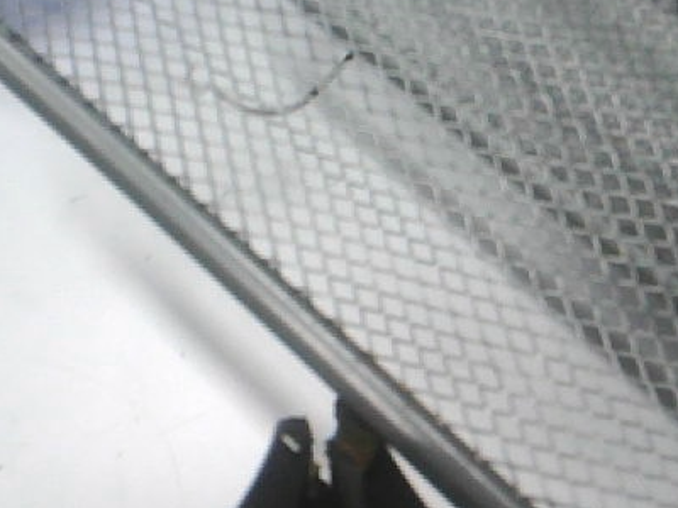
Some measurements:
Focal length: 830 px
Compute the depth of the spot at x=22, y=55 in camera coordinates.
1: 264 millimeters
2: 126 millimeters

2: 126 millimeters

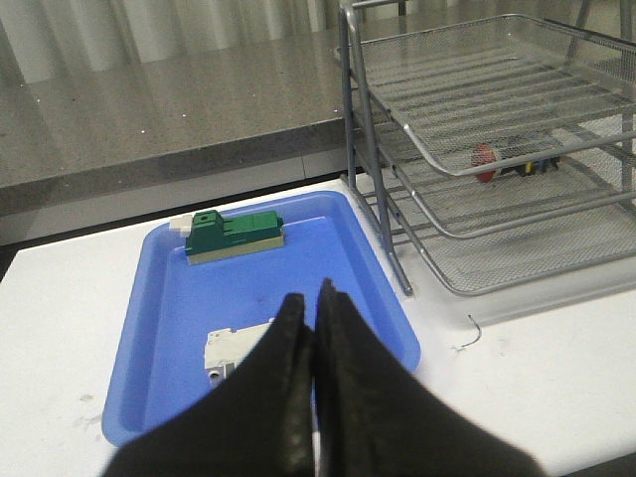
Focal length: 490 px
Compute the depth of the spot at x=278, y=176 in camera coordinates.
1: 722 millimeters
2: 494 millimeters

1: 722 millimeters

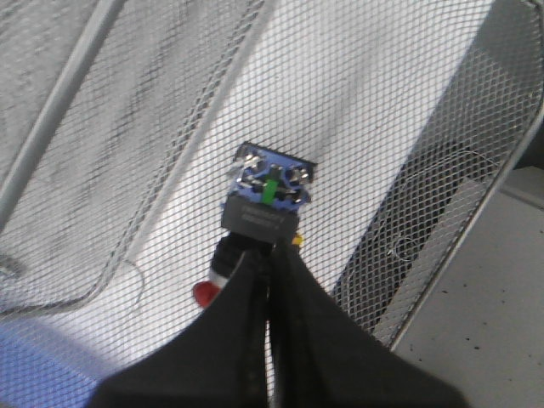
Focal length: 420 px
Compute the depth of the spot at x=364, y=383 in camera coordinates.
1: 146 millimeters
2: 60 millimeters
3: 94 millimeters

2: 60 millimeters

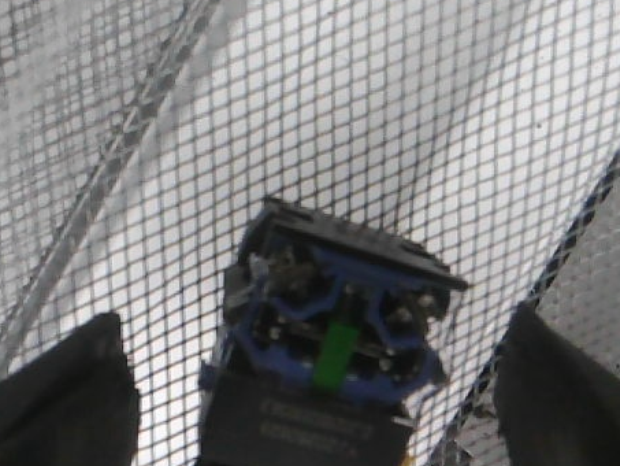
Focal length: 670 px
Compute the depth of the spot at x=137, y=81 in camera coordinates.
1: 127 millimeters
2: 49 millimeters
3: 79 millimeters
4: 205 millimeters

4: 205 millimeters

